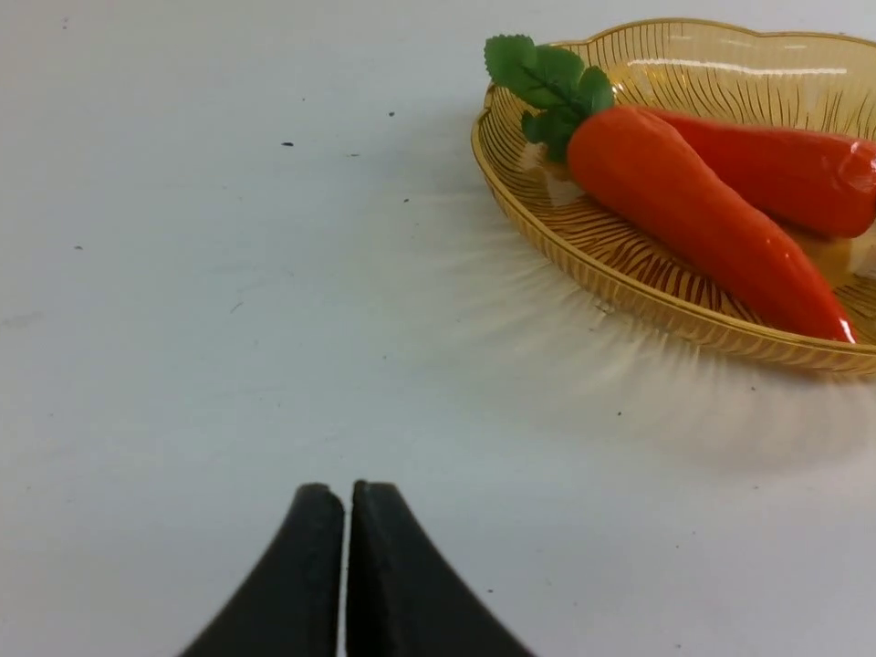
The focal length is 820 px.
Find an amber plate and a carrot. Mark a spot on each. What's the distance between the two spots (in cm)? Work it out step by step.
Amber plate: pixel (711, 69), depth ≈ 41.4 cm
Carrot: pixel (638, 167), depth ≈ 33.2 cm
Gap in the image plane ≈ 9.4 cm
Depth gap = 41.4 - 33.2 = 8.2 cm
Distance = √(gap in the image plane² + depth gap²) = √(9.4² + 8.2²) = 12.5 cm
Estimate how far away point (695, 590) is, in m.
0.235
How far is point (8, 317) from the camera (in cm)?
32.0
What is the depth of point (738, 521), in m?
0.252
